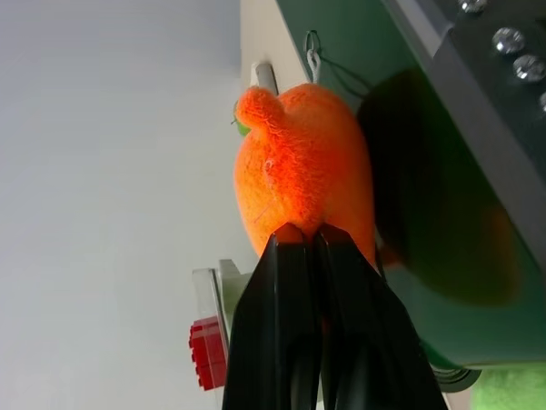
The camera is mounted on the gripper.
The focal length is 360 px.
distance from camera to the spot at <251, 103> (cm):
10
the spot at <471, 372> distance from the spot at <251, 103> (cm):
14
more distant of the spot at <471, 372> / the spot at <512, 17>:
spot at <471, 372>
